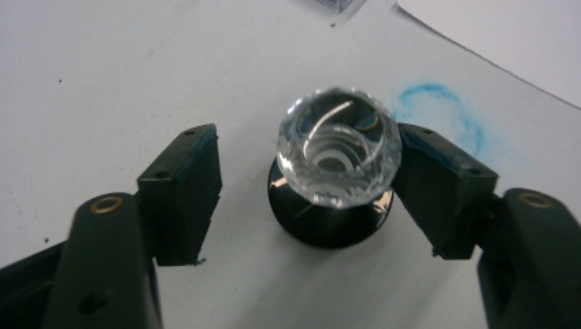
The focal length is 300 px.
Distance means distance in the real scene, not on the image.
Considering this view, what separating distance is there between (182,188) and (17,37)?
20.1cm

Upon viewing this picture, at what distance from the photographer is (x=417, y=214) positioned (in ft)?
0.316

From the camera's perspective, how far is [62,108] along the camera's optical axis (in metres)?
0.168

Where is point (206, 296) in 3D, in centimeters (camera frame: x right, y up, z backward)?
(-3.7, -5.9, -13.3)

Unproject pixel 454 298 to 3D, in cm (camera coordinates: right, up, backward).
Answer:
(7.1, -5.7, -12.6)

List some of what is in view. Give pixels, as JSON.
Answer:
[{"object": "stamp", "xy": [339, 170]}]

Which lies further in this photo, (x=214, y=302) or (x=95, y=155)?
(x=95, y=155)

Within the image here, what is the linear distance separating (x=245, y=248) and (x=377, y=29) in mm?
142

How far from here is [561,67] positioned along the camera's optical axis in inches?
6.13

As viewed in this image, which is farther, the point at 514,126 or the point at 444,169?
the point at 514,126

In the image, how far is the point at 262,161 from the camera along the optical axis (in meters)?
0.151

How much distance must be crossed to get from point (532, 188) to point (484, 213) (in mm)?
89

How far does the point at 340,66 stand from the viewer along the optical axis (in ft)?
0.543

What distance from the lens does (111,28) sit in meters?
0.185

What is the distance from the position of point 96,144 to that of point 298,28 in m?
0.131

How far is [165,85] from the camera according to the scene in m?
0.169

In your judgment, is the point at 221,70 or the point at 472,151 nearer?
the point at 472,151

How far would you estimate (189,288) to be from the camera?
134mm
